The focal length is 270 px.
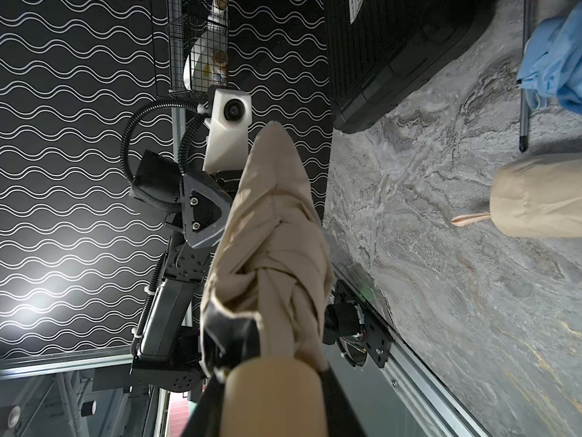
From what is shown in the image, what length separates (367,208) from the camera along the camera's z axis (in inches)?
22.34

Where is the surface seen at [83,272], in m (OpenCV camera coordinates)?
(-0.541, 0.131, 0.664)

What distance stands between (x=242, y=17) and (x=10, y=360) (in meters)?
1.015

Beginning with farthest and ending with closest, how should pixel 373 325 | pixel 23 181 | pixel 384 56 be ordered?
pixel 23 181
pixel 373 325
pixel 384 56

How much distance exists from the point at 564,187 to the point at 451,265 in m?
0.171

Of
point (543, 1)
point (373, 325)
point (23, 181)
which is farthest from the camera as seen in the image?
point (23, 181)

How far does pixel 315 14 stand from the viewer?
68.0 centimetres

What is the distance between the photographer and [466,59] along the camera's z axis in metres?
0.354

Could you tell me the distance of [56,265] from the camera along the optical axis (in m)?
0.639

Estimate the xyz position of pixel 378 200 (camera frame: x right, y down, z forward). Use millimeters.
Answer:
(166, -33, 530)

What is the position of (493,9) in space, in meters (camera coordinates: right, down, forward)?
(0.230, -0.222, 0.321)

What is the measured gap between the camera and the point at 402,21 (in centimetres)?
34.7

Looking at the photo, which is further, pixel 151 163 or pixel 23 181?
pixel 23 181

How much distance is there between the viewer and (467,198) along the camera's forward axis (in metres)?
0.355

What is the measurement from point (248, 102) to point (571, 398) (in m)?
0.403

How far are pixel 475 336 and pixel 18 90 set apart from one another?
2.985ft

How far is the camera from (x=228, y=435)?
59mm

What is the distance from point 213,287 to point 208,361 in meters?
0.022

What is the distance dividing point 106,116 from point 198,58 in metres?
0.282

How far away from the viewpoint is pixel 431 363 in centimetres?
41.3

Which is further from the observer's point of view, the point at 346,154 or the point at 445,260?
the point at 346,154

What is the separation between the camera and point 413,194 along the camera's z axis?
1.454ft

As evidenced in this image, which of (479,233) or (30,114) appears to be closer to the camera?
(479,233)
